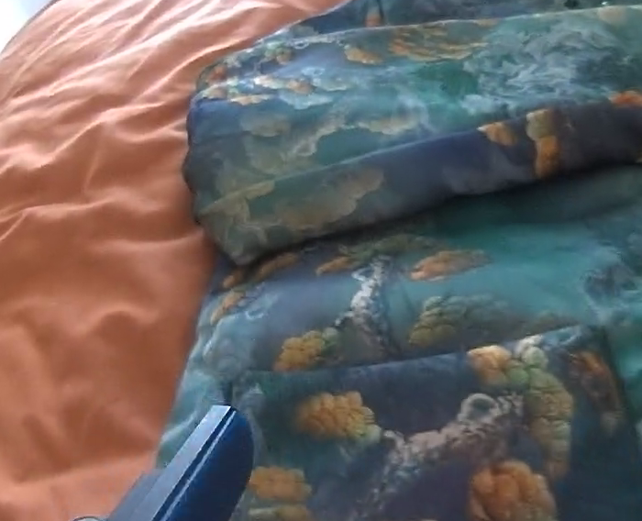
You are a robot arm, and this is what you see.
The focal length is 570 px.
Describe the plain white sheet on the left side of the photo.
The sheet is orange, not white.
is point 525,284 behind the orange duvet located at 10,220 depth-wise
No
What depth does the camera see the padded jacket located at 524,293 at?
18.8 cm
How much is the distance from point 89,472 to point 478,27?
32.0 cm
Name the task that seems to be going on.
Possibly folding or handling a patterned fabric item
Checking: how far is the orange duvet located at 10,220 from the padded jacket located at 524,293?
32.9 cm
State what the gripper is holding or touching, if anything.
The gripper doesn't clearly appear to be holding anything, though its blue finger is over or against the patterned fabric.
